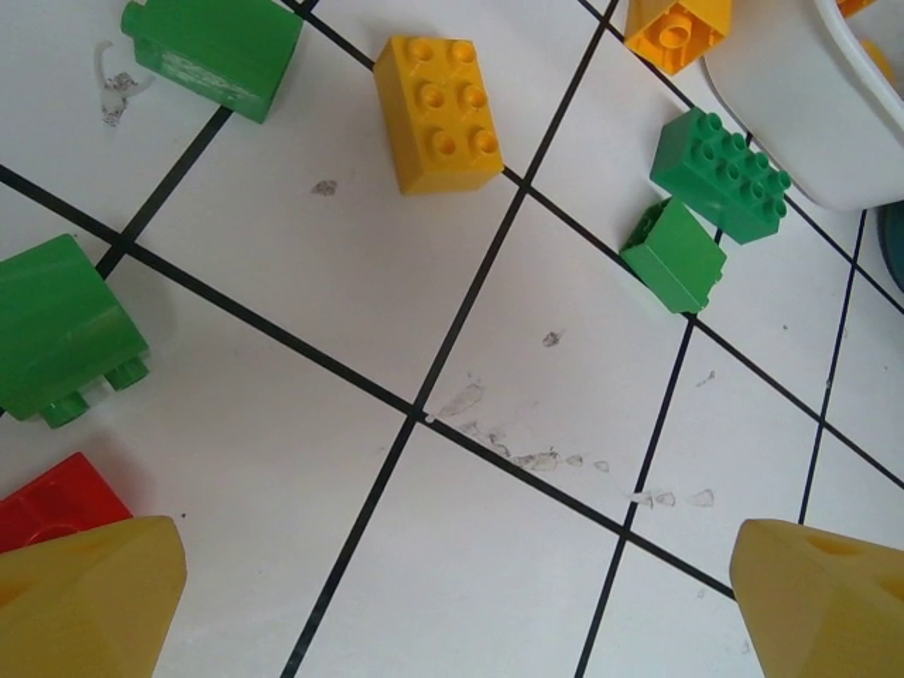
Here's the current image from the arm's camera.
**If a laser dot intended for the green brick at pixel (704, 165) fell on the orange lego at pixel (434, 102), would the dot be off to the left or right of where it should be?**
left

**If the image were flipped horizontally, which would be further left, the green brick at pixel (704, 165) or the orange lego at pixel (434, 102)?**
the green brick

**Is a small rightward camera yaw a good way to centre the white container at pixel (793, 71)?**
yes

